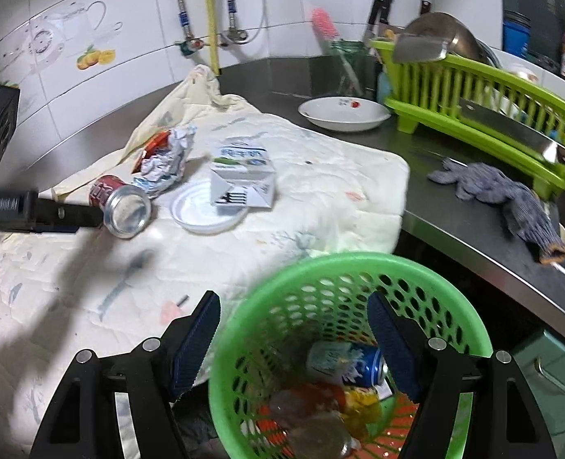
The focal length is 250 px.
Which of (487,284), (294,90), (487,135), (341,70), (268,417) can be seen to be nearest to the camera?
(487,284)

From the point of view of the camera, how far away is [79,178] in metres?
0.426

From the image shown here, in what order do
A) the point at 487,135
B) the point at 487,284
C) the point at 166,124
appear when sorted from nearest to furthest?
the point at 487,284, the point at 487,135, the point at 166,124

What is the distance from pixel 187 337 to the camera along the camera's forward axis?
8.0 centimetres

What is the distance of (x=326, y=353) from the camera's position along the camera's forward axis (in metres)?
0.323

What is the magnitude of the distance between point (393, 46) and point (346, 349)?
48.9cm

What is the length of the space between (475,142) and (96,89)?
796 millimetres

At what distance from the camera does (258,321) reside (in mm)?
251

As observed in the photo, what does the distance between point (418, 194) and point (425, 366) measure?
0.279 metres

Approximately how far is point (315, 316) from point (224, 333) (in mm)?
144

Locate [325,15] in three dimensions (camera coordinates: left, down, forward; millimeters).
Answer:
(-106, -559, 475)

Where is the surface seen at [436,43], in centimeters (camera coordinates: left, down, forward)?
(-24.2, -29.7, 26.2)

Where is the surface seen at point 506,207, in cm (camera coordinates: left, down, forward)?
(-29.0, -2.8, 23.1)

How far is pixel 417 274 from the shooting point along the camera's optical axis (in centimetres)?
24.6

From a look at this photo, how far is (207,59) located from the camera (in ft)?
1.829

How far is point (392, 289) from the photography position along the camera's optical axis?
0.276 m

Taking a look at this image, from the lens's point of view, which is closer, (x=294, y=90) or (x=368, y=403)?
(x=368, y=403)

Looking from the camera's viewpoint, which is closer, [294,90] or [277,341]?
[277,341]

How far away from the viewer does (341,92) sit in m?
0.630

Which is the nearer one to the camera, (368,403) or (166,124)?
(368,403)

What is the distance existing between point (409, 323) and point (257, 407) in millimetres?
238

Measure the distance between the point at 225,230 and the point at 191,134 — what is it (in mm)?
155

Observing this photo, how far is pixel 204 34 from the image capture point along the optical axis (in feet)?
1.634
